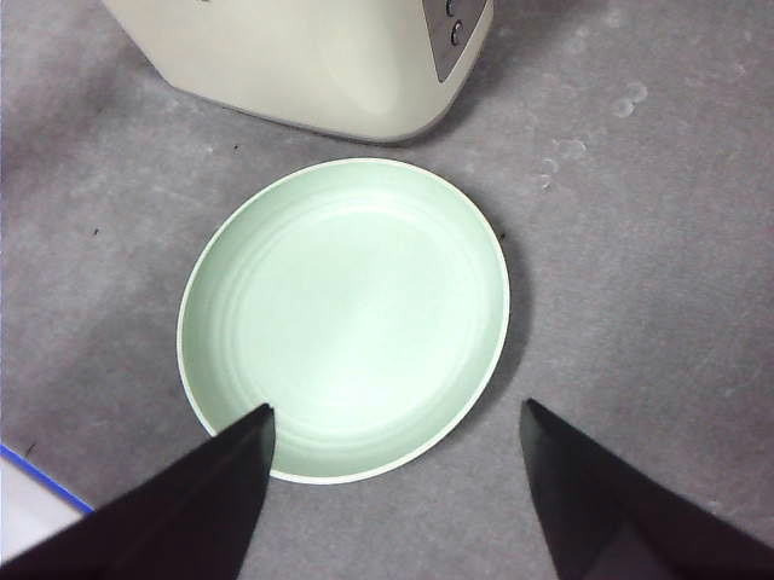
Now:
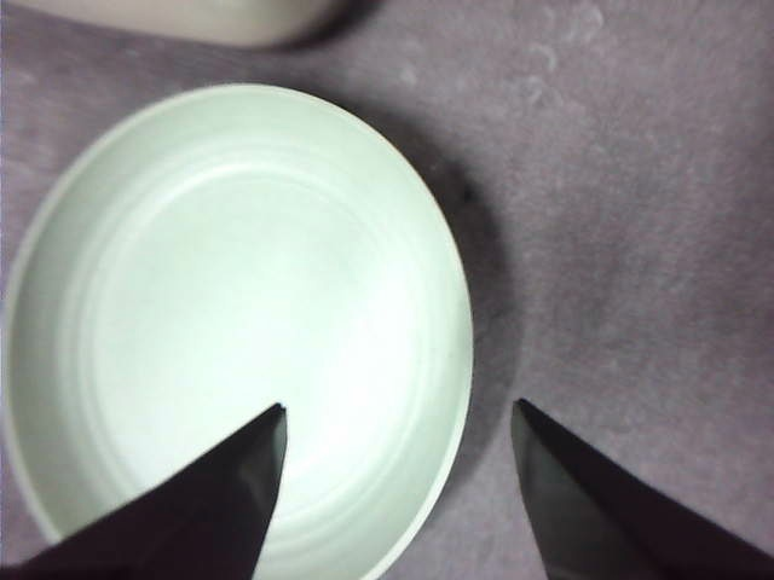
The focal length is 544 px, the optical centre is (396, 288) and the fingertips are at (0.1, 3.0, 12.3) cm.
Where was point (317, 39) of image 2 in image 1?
[413, 144]
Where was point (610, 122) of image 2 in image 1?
[588, 201]
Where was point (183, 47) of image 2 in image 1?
[324, 141]
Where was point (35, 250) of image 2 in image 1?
[213, 248]
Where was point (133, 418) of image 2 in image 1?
[261, 361]
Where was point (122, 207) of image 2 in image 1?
[275, 227]
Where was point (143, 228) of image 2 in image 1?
[286, 242]
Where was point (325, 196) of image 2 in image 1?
[412, 228]
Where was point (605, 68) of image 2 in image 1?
[586, 173]
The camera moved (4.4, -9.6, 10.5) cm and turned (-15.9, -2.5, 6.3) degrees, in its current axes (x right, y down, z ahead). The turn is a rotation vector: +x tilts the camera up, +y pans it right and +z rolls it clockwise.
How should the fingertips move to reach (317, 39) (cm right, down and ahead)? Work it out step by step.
Match in image 1: (413, 144)
Lens distortion: small
With the camera's turn undone = (413, 144) rotated by (15.9, 2.5, -6.3) degrees = (414, -38)
Disparity in x = 414 - 317 = 97 px
Pixels from centre = 414 - 396 = 18 px
Depth = (focal length × move right - pixels from centre × move ahead) / disparity = (544 × 4.4 - 18 × 10.5) / 97 = (2393.6 - 189) / 97 = 2204.6 / 97 = 22.7 cm
Right of the camera = (x - centre x) × depth / focal length = (317 - 396) × 22.7 / 544 = -3.3 cm
Down from the camera = (y - centre y) × depth / focal length = (39 - 288) × 22.7 / 544 = -10.4 cm
From the fingertips = (right, down, depth) - fingertips = (-3.3, -10.4, 22.7) - (0.1, 3.0, 12.3) = (-3.4, -13.4, 10.4) cm
If I closed now, would that point be between the fingertips? no
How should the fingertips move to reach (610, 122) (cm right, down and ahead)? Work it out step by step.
Match in image 1: (588, 201)
Lens distortion: small
With the camera's turn undone = (588, 201) rotated by (15.9, 2.5, -6.3) degrees = (614, 6)
Disparity in y = 6 - 122 = -116 px
Pixels from centre = 6 - 288 = -282 px
Depth = (focal length × move down - pixels from centre × move ahead) / disparity = (544 × (-9.6) - (-282) × 10.5) / (-116) = (-5222.4 - (-2961)) / (-116) = -2261.4 / (-116) = 19.5 cm
Right of the camera = (x - centre x) × depth / focal length = (610 - 396) × 19.5 / 544 = 7.7 cm
Down from the camera = (y - centre y) × depth / focal length = (122 - 288) × 19.5 / 544 = -6.0 cm
From the fingertips = (right, down, depth) - fingertips = (7.7, -6.0, 19.5) - (0.1, 3.0, 12.3) = (7.6, -9.0, 7.2) cm
If I closed now, would that point be between the fingertips? no
